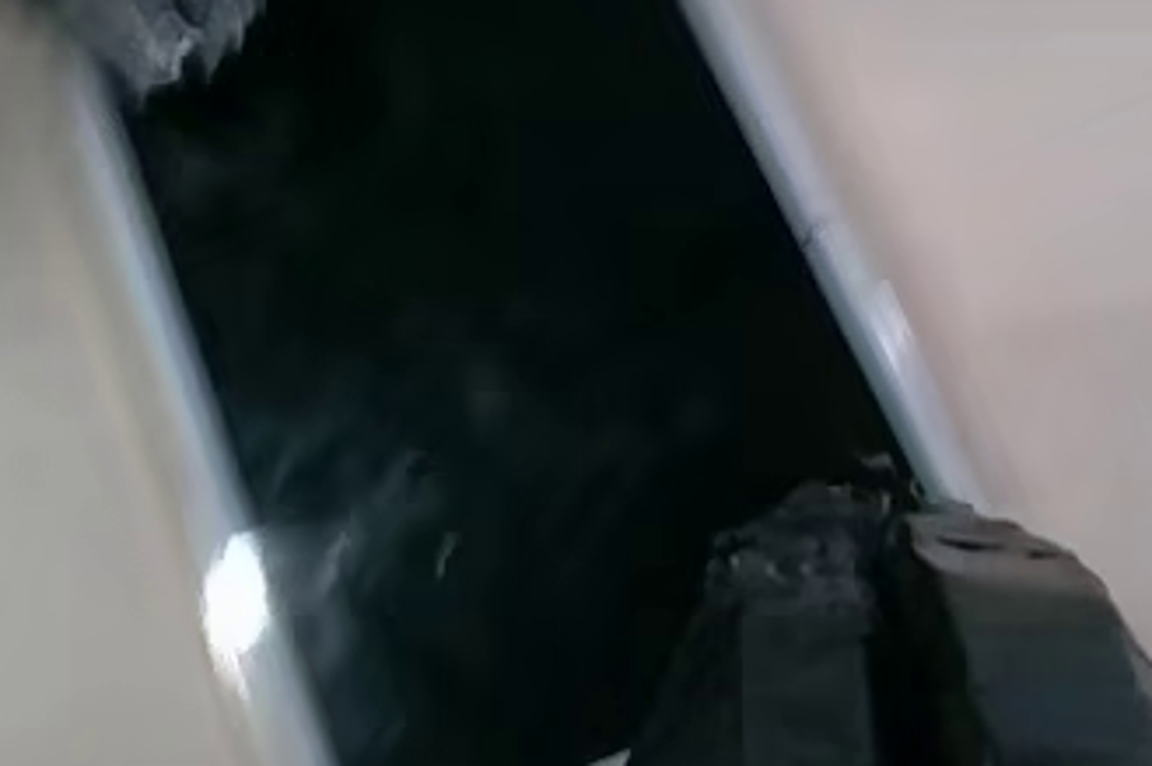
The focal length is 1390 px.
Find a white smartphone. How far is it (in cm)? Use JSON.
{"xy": [505, 299], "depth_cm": 11.7}
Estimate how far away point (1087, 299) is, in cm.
12.7
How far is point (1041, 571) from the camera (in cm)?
7.7
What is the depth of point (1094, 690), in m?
0.067
